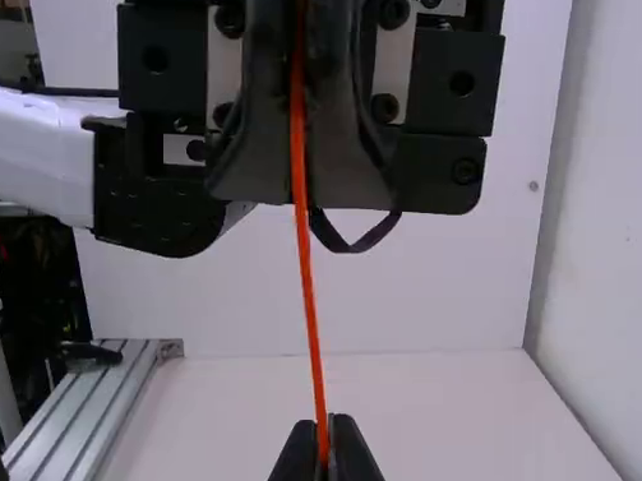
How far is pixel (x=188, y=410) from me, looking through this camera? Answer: Maybe 74.0 cm.
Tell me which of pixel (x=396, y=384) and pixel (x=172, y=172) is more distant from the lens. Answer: Pixel (x=396, y=384) sits farther back.
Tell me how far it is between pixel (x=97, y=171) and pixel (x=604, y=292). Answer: Estimated: 69.4 cm.
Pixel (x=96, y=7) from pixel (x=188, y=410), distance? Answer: Around 58.9 cm, point to point.
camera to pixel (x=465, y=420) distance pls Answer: Roughly 71.7 cm from the viewpoint.
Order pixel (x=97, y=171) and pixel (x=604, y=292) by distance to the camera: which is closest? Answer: Pixel (x=97, y=171) is the nearer one.
